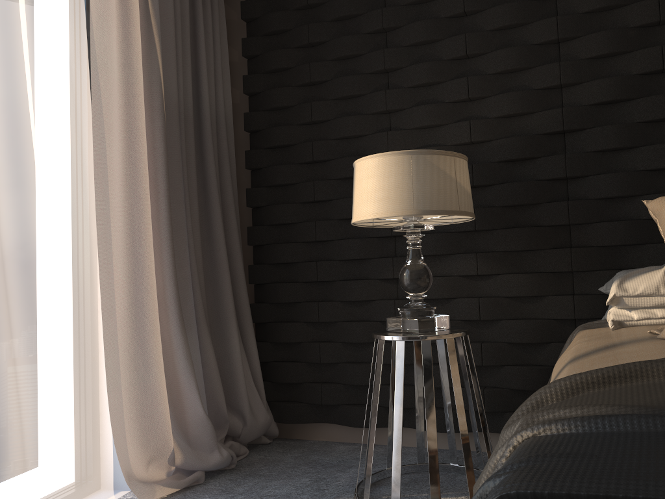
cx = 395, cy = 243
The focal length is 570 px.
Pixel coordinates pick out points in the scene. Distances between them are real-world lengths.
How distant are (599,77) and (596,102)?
0.11m

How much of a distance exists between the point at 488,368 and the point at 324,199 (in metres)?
1.12

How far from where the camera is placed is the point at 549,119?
8.05ft

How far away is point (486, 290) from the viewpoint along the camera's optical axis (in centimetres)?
256

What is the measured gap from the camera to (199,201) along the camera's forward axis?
2.74 meters

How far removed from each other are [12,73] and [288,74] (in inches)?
54.5

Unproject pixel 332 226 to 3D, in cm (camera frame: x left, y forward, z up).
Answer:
(31, 280, 9)

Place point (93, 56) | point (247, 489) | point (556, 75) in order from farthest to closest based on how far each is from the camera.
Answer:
point (556, 75) → point (247, 489) → point (93, 56)

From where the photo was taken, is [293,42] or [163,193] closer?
[163,193]

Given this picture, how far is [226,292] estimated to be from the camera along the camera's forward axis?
8.72 feet

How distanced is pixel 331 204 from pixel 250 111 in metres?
0.71

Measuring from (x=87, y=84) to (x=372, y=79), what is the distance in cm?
124

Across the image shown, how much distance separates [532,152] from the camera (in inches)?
97.4

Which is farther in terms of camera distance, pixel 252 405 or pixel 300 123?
pixel 300 123

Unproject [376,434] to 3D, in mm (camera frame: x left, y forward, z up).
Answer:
(93, 2765, -922)

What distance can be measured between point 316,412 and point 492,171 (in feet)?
4.75

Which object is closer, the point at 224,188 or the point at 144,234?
the point at 144,234

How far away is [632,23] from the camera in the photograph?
2363 mm

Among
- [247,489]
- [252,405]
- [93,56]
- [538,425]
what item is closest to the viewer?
[538,425]

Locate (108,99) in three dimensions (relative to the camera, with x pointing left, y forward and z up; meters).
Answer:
(1.07, 2.13, 0.54)

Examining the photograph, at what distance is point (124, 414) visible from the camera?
215 cm

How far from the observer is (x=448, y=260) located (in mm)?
2609

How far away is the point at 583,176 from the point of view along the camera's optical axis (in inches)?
95.1
